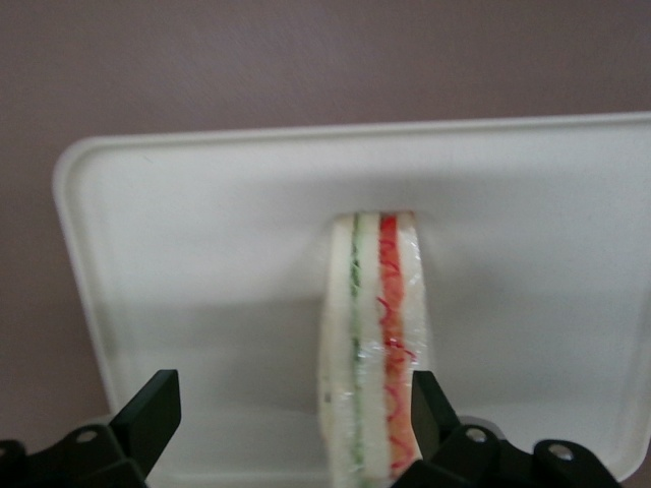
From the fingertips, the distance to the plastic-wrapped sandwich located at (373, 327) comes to 5.3 centimeters.
